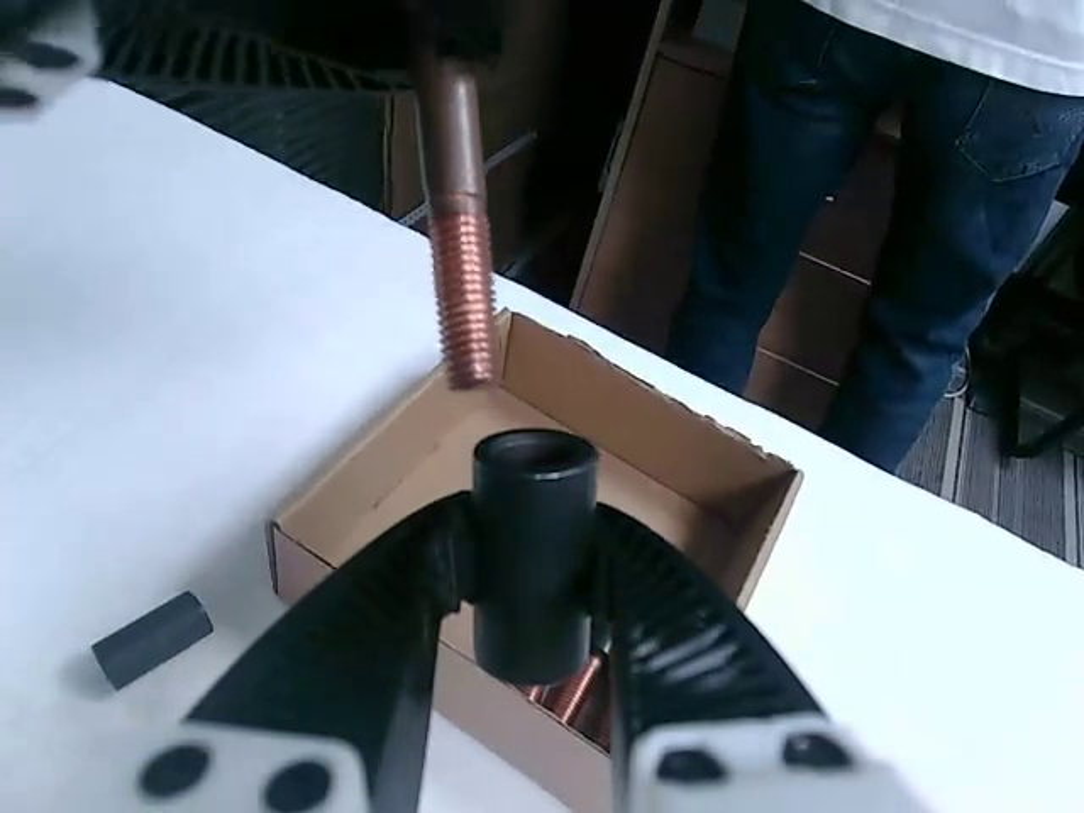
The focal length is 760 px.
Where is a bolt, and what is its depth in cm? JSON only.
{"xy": [461, 254], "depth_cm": 11.7}
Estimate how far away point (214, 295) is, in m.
0.392
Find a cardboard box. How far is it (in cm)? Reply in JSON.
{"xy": [686, 444], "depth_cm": 35.2}
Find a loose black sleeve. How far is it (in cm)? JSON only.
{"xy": [149, 641], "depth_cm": 26.1}
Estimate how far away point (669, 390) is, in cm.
41.7
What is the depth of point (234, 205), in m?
0.443
